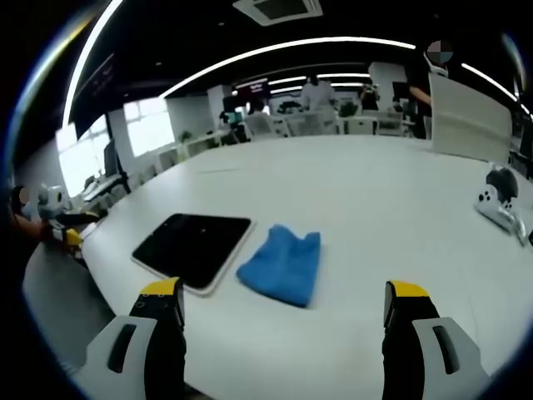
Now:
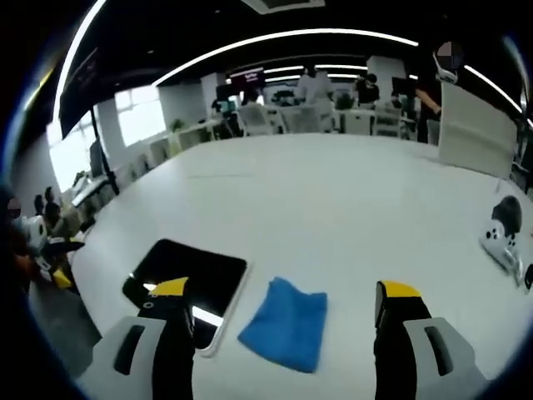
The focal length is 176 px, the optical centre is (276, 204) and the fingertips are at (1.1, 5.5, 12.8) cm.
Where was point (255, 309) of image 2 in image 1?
[255, 249]
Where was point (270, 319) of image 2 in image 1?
[268, 257]
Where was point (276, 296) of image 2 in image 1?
[274, 240]
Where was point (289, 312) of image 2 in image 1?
[285, 252]
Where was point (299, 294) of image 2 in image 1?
[295, 238]
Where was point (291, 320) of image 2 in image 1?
[286, 258]
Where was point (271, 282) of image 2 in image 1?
[270, 229]
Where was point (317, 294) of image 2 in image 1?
[311, 234]
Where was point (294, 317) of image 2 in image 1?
[290, 255]
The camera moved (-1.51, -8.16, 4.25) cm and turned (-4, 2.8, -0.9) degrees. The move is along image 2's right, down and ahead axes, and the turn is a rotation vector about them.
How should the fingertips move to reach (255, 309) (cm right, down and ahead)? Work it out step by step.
Same point in image 1: (255, 249)
Lens distortion: too large to triangulate
Depth ≈ 19.6 cm
Right of the camera ≈ -2.7 cm
Down from the camera ≈ 13.5 cm
From the fingertips = (right, down, depth) − fingertips = (-2.7, 13.5, 19.6) − (1.1, 5.5, 12.8) = (-3.8, 8.0, 6.8) cm
Between the fingers? no
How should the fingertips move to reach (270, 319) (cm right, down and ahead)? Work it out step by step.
Same point in image 1: (268, 257)
Lens distortion: too large to triangulate
Depth ≈ 17.3 cm
Right of the camera ≈ -0.7 cm
Down from the camera ≈ 13.4 cm
From the fingertips = (right, down, depth) − fingertips = (-0.7, 13.4, 17.3) − (1.1, 5.5, 12.8) = (-1.8, 7.9, 4.5) cm
Between the fingers? no
